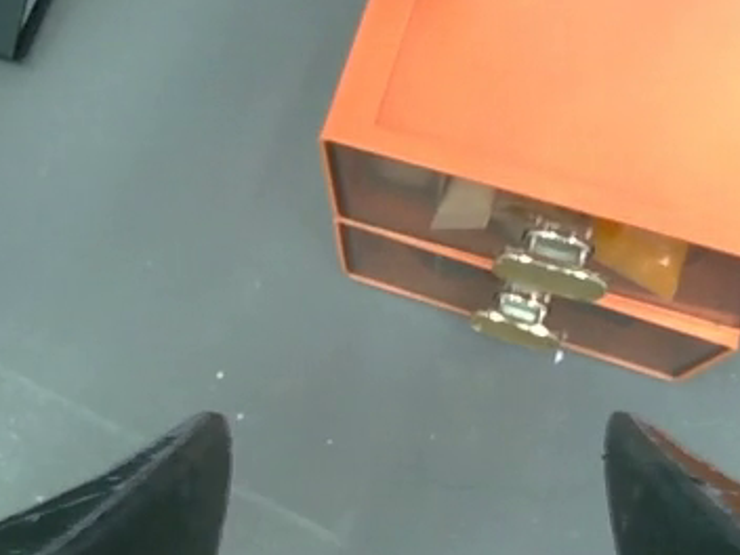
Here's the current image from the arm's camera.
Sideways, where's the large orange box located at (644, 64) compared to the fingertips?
The side-to-side move that centers the gripper on the large orange box is 7.1 cm to the right.
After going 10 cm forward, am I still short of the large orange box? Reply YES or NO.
YES
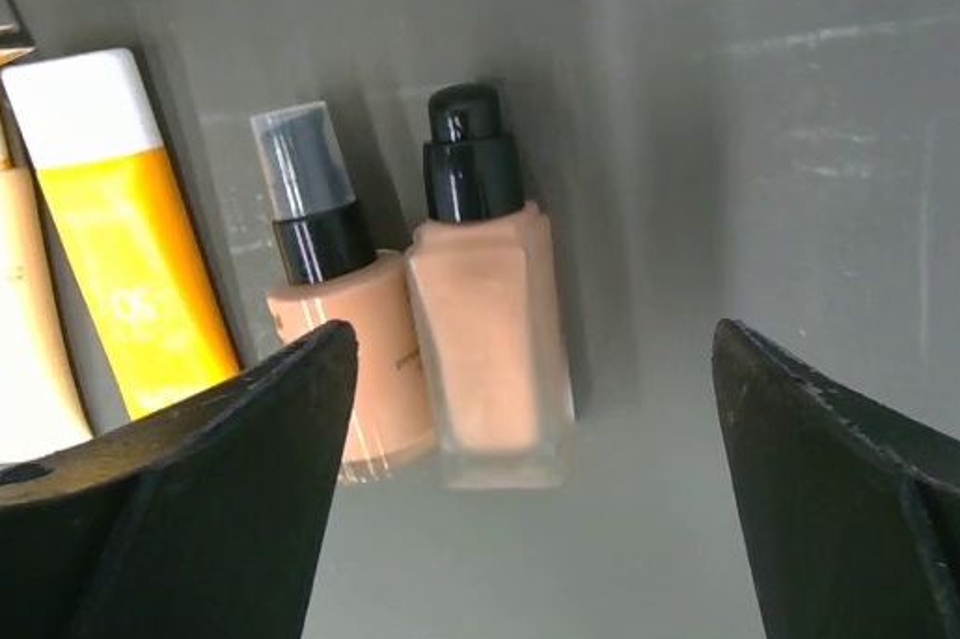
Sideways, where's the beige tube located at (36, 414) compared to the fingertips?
The side-to-side move that centers the gripper on the beige tube located at (36, 414) is 16.1 cm to the left.
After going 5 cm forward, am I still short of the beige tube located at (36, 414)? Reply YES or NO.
NO
